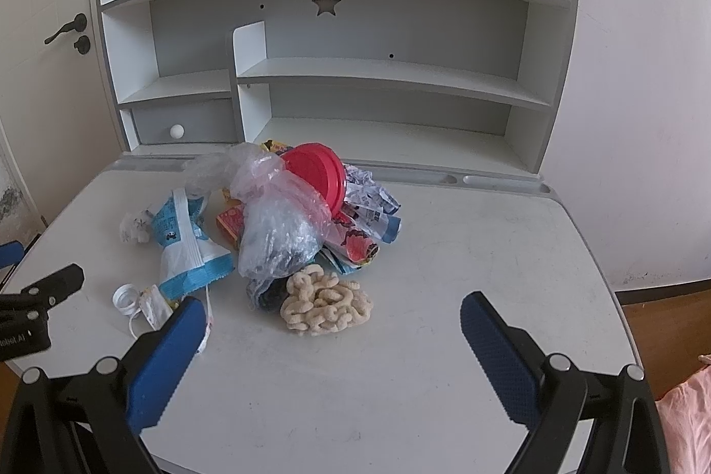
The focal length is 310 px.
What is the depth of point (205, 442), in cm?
16.9
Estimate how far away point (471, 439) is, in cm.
17.0
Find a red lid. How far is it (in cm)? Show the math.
Location: (313, 162)
Opposite edges: (296, 146), (345, 195)
Size in the image = sqrt((345 - 296)**2 + (195 - 146)**2) = 69 px
True size ~ 6.9 cm
Distance = focal length * true size / size in the image = 310 * 6.9 / 69 = 31.0 cm
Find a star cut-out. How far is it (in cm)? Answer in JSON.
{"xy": [325, 3], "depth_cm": 45.8}
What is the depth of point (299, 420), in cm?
19.0
